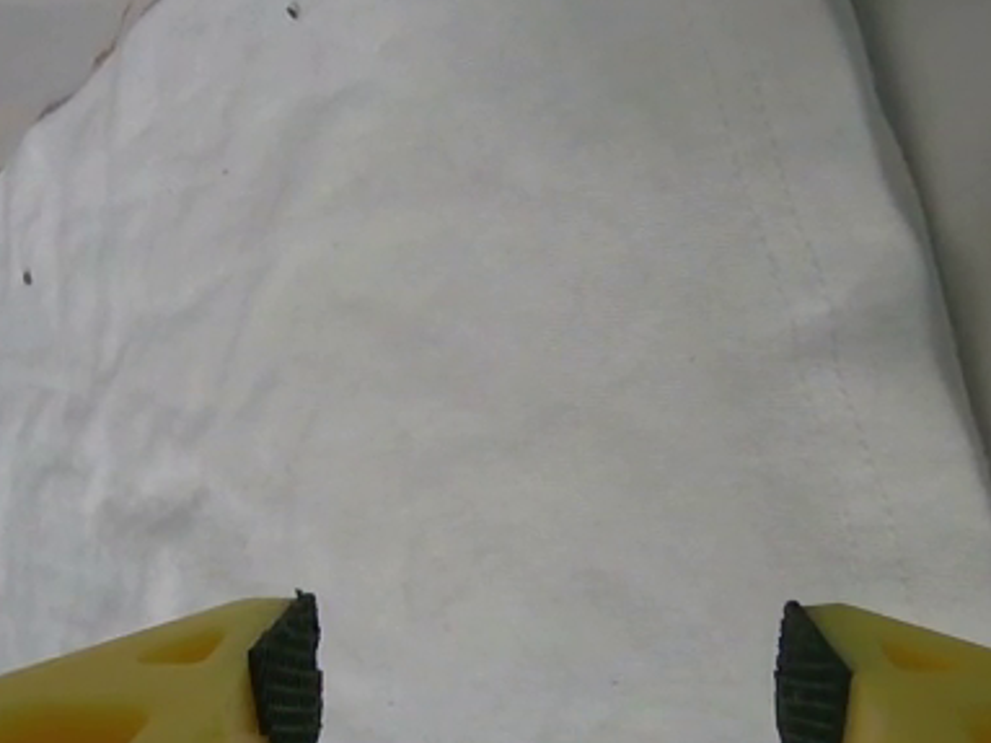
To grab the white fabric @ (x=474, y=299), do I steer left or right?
left
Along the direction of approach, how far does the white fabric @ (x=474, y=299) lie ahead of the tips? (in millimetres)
76
